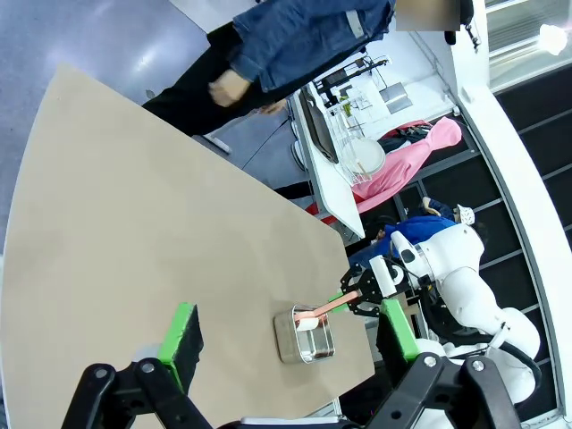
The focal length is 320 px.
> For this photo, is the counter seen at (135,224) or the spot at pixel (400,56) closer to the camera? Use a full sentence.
The counter seen at (135,224) and the spot at pixel (400,56) differ in depth, and the closer of them is the counter seen at (135,224).
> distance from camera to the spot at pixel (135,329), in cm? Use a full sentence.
The camera sees the spot at pixel (135,329) at a depth of 37.3 cm.
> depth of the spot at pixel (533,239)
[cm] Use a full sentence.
The distance between the lens and the spot at pixel (533,239) is 311.2 cm.
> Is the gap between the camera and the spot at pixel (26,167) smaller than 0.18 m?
No
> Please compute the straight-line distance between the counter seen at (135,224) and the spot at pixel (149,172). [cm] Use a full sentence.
The counter seen at (135,224) and the spot at pixel (149,172) sit about 10.6 cm from each other.
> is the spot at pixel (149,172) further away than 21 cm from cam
Yes
